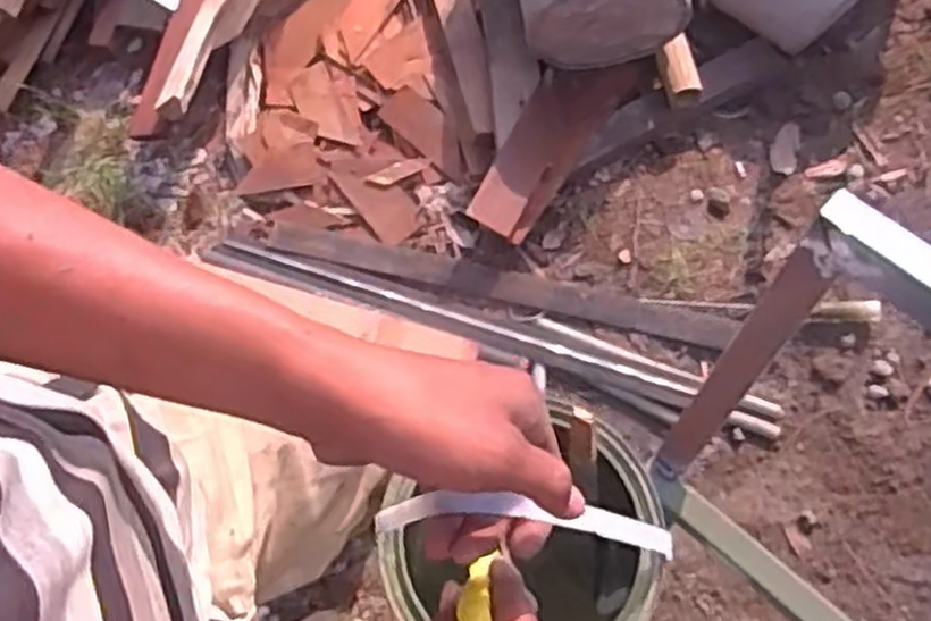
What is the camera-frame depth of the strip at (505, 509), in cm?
46.5
